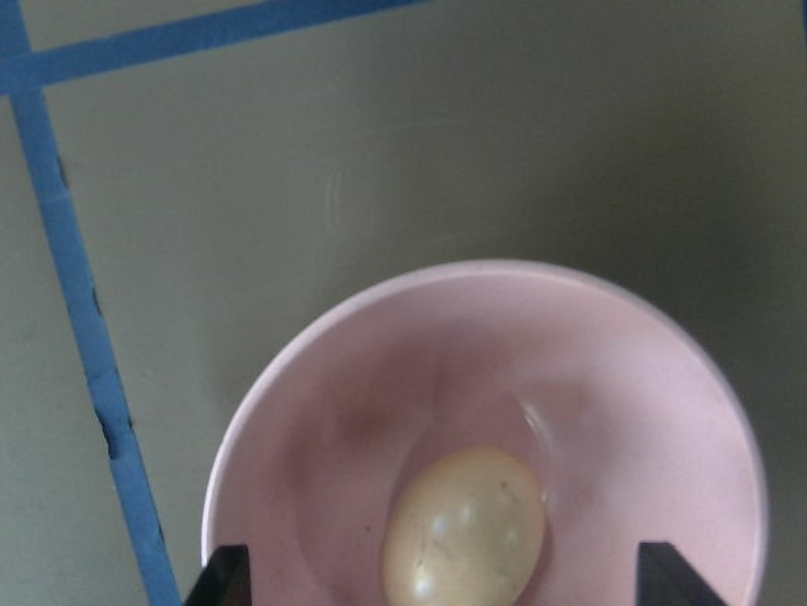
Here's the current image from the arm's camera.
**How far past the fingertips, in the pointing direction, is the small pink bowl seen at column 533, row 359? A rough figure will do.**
3 cm.

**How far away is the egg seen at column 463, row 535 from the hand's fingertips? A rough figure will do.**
2 cm.

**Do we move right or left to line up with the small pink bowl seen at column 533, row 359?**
Right.

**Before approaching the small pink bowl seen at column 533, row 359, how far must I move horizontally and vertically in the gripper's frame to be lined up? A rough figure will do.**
Right by 3 cm / up by 5 cm.

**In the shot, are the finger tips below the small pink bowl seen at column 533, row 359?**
Yes.

